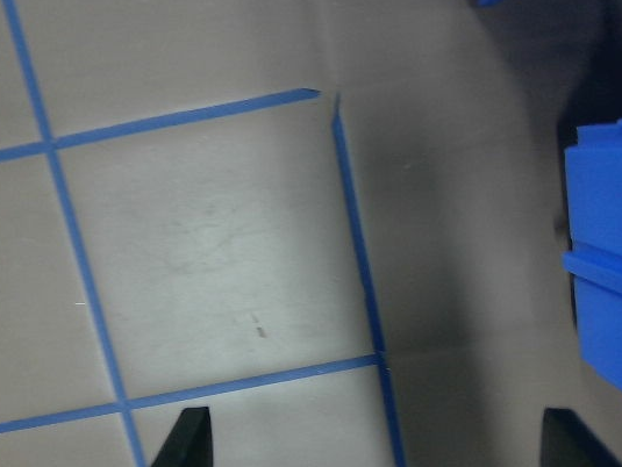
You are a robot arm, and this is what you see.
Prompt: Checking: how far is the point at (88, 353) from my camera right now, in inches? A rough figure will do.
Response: The depth is 18 inches.

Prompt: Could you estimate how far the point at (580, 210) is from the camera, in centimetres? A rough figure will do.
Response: Approximately 37 centimetres.

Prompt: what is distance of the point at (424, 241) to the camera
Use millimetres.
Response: Somewhere near 429 millimetres.

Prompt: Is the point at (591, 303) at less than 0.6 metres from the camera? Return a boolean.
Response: True

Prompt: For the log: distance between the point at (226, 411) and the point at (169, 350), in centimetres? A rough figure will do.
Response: Best guess: 7 centimetres.

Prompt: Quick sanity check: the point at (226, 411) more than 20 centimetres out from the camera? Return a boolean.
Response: True

